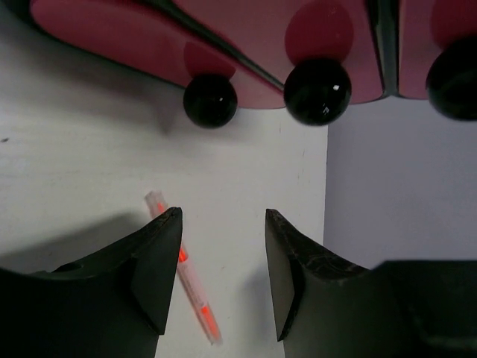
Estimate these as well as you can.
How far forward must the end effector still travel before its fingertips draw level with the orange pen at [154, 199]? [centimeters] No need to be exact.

About 2 cm.

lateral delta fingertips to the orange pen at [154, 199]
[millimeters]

Left 43 mm.

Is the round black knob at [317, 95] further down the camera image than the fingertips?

No.

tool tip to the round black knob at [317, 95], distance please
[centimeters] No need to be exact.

About 7 cm.

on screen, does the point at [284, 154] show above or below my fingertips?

Above.

